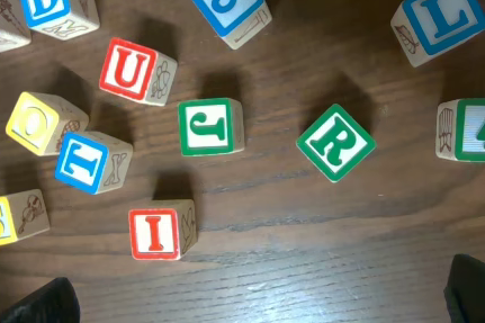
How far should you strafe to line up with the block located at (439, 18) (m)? right by 0.090 metres
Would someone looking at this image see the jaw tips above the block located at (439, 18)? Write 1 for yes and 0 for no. 0
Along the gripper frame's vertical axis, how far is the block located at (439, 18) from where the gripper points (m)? up by 0.063 metres
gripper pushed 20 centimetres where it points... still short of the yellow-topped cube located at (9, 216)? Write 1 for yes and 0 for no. 0
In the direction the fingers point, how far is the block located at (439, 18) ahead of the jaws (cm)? approximately 11.5 centimetres
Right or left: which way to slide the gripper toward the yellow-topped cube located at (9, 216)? left
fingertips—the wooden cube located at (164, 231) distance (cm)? approximately 12.2 centimetres
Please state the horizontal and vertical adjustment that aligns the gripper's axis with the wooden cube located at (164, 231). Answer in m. left by 0.049 metres, down by 0.050 metres
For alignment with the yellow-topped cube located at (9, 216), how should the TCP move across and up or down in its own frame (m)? left by 0.151 metres, down by 0.053 metres
